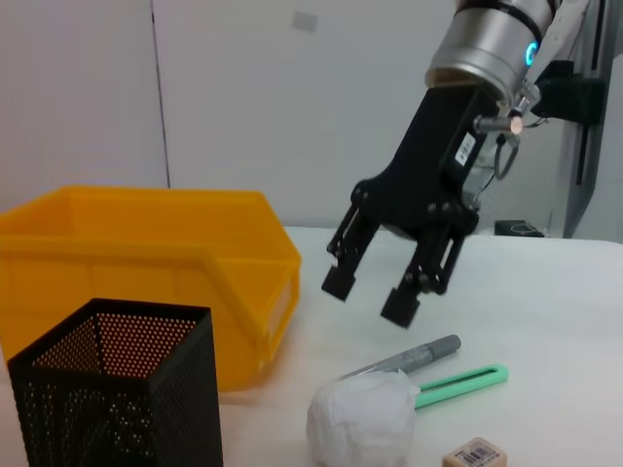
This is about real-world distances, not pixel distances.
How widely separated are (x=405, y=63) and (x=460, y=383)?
43.9cm

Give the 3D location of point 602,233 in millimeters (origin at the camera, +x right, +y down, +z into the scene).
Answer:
(967, -6, 1949)

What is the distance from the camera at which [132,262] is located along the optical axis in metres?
0.399

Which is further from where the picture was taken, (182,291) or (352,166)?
(352,166)

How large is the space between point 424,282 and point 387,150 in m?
0.421

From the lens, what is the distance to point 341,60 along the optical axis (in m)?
0.743

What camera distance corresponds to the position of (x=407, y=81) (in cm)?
73.8

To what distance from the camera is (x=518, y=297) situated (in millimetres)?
581

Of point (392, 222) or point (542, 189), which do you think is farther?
point (542, 189)

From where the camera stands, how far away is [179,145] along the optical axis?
0.816m

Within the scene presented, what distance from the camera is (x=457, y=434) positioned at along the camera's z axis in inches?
15.24

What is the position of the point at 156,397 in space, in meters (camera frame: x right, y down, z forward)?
(-0.066, 0.071, 0.263)

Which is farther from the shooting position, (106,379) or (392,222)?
(392,222)

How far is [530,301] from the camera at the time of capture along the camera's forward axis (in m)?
0.574

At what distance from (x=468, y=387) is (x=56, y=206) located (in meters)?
0.368

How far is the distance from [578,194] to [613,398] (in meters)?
1.672

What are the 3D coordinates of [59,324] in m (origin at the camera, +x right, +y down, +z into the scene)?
(-0.126, 0.046, 0.309)

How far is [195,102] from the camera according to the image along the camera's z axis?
31.20 inches

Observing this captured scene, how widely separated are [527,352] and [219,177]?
0.483m

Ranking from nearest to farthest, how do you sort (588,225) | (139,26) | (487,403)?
(487,403), (139,26), (588,225)

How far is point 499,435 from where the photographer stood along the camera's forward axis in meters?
0.386

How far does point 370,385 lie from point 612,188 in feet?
5.953

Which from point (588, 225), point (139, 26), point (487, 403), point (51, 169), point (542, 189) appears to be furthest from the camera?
point (542, 189)
